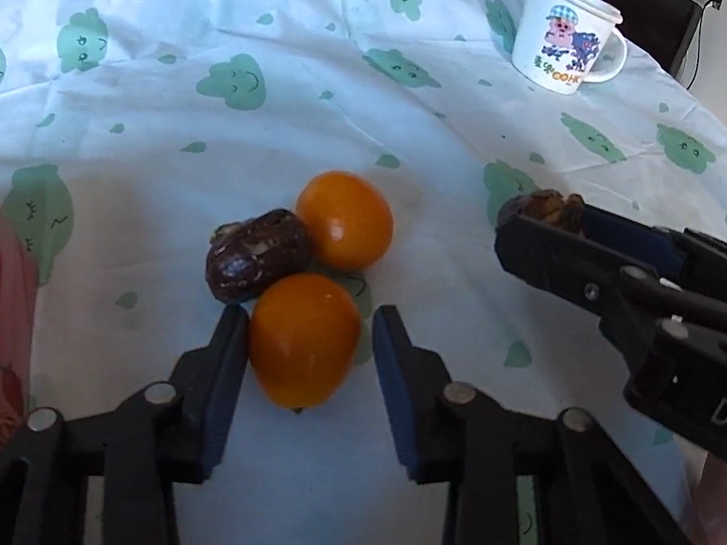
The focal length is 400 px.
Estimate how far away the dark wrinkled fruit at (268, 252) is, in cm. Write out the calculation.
Physical size ~ 3.6 cm
Endpoints: (205, 272), (311, 240)
Size in the image = sqrt((311 - 205)**2 + (272 - 240)**2) = 111 px
Depth = focal length * physical size / size in the image = 400 * 3.6 / 111 = 13.0 cm
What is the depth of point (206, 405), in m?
0.074
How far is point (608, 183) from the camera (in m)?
0.224
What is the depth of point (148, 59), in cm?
26.2
